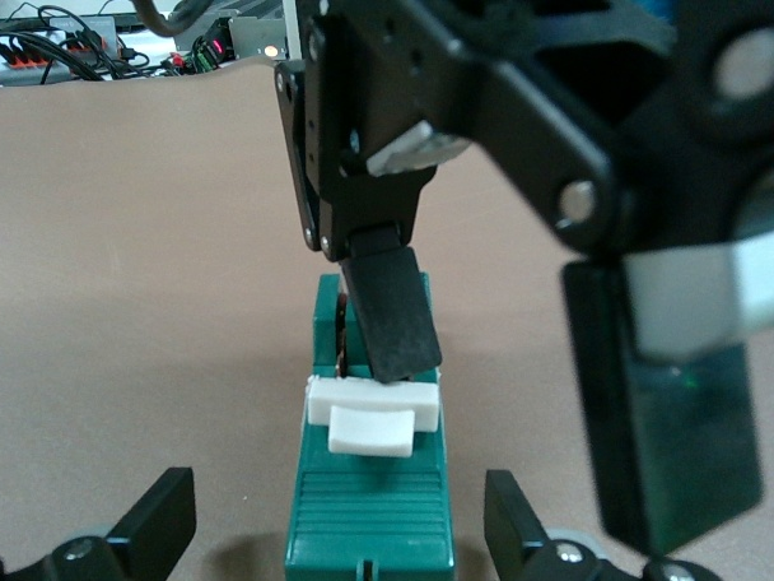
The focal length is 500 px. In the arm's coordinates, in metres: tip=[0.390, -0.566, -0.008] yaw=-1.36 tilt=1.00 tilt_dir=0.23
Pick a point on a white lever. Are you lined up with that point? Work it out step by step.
White lever: at (372, 413)
Spot straight below the gripper: (339, 497)
Gap right in the picture ≈ 0.013 m
Gap up in the picture ≈ 0.001 m
Picture right, in the arm's axes = (cos(yaw), sin(yaw)) = (cos(-1.36), sin(-1.36)) = (0.209, -0.978)
Picture up, in the arm's axes = (-sin(yaw), cos(yaw)) = (0.978, 0.209)
Move = gap right × picture right + gap up × picture up = 0.013 × (0.209, -0.978) + 0.001 × (0.978, 0.209) = (0.004, -0.013) m
Target = tip + move = (0.390, -0.566) + (0.004, -0.013) = (0.394, -0.579) m
Length of the move = √(0.004² + (-0.013)²) = 0.014 m
Lined up (within 0.02 m)? 0.014 < 0.02, so yes
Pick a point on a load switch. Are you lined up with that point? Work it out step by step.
Load switch: at (369, 491)
Spot straight below the gripper: (339, 497)
Gap right in the picture ≈ 0.011 m
Gap up in the picture ≈ -0.016 m
Picture right, in the arm's axes = (cos(yaw), sin(yaw)) = (cos(-1.36), sin(-1.36)) = (0.209, -0.978)
Picture up, in the arm's axes = (-sin(yaw), cos(yaw)) = (0.978, 0.209)
Move = gap right × picture right + gap up × picture up = 0.011 × (0.209, -0.978) + (-0.016) × (0.978, 0.209) = (-0.013, -0.014) m
Target = tip + move = (0.390, -0.566) + (-0.013, -0.014) = (0.377, -0.580) m
Length of the move = √((-0.013)² + (-0.014)²) = 0.019 m
Lined up (within 0.02 m)? 0.019 < 0.02, so yes
